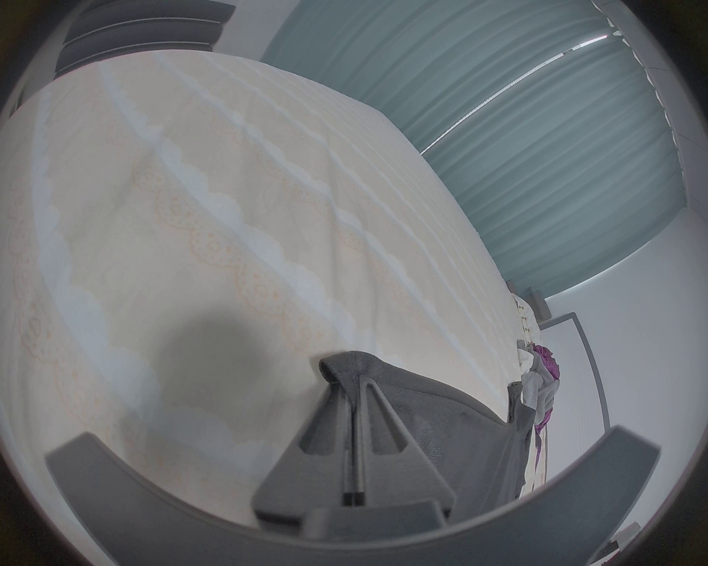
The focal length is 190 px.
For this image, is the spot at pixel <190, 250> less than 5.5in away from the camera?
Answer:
yes
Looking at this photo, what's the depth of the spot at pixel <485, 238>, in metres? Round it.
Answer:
1.23m
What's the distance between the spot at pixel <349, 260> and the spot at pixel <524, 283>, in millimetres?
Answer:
1852mm
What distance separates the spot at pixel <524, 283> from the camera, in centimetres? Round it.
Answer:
128cm
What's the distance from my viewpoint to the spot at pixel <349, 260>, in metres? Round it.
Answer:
0.13m
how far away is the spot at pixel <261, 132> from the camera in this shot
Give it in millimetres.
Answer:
126mm
